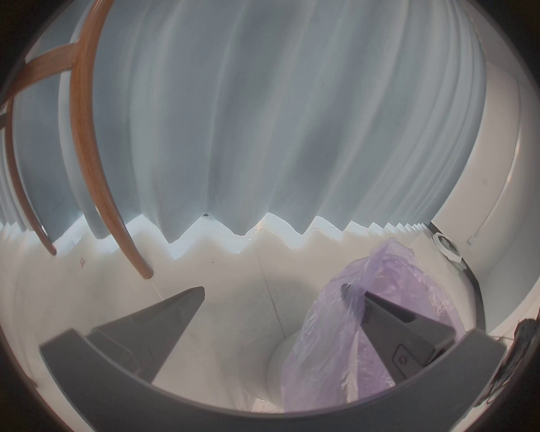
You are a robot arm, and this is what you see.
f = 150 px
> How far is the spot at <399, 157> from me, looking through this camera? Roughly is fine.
approximately 17in
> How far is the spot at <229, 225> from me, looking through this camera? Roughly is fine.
approximately 15in
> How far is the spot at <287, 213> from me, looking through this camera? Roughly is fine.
approximately 18in
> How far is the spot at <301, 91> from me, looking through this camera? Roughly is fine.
approximately 9in
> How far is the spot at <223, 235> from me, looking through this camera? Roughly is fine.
approximately 16in
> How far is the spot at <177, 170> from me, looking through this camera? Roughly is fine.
approximately 9in
